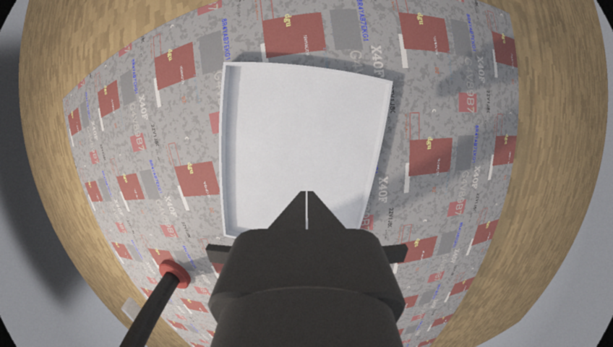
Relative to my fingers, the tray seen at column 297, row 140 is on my left.
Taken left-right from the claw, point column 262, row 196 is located 69 mm left.
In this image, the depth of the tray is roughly 291 mm.
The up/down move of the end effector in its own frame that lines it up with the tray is 23 mm up.
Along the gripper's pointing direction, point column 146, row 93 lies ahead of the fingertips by 143 mm.
